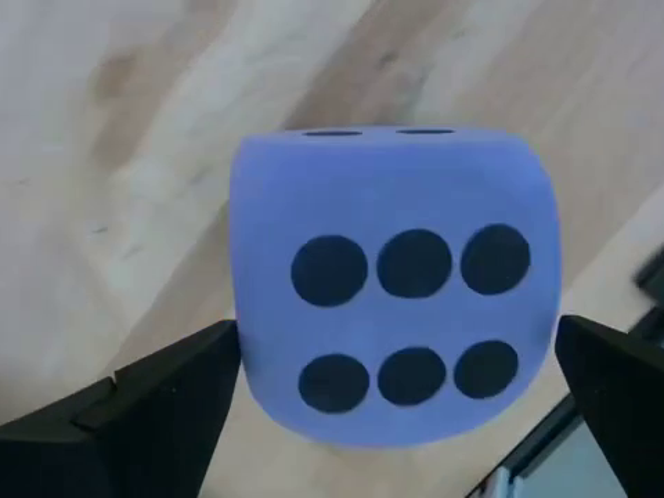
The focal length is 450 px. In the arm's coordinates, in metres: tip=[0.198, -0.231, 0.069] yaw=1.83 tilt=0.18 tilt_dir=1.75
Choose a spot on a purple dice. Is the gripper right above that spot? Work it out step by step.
Purple dice: pixel (396, 230)
Going straight down, the gripper lands at: (396, 331)
Offset right in the picture ≈ -0.003 m
Offset up in the picture ≈ 0.029 m
Picture right, in the arm's axes = (cos(yaw), sin(yaw)) = (cos(1.83), sin(1.83)) = (-0.256, 0.967)
Picture up, in the arm's axes = (-sin(yaw), cos(yaw)) = (-0.967, -0.256)
Move = offset right * picture right + offset up * picture up = -0.003 * (-0.256, 0.967) + 0.029 * (-0.967, -0.256) = (-0.027, -0.010) m
New position = tip + move = (0.198, -0.231) + (-0.027, -0.010) = (0.171, -0.241) m
Distance to move = sqrt((-0.027)^2 + (-0.010)^2) = 0.029 m
Lined up (within 0.02 m)? 0.029 >= 0.02, so no
